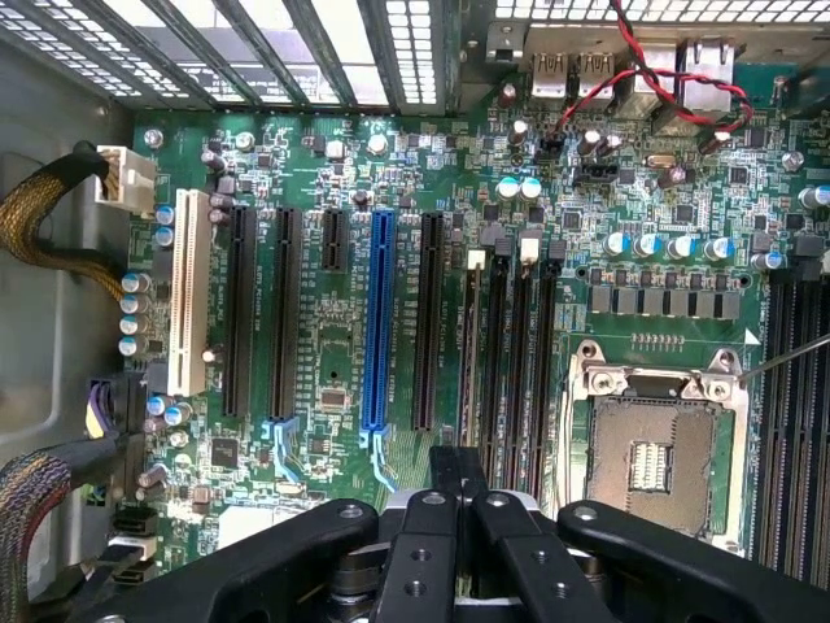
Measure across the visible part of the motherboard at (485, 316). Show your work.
True span ≈ 27.3 cm
Edges: (121, 326), (768, 309)
Span in the image = √((768 − 121)² + (326 − 309)²) = 647 px
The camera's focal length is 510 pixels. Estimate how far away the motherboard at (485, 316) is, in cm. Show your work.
Depth = focal length × true span / span in the image = 510 × 27.3 / 647 = 21.5 cm
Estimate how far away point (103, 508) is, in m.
0.222
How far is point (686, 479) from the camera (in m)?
0.211
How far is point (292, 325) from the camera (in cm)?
22.0
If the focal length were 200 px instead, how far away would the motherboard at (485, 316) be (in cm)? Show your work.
Depth = focal length × true span / span in the image = 200 × 27.3 / 647 = 8.4 cm
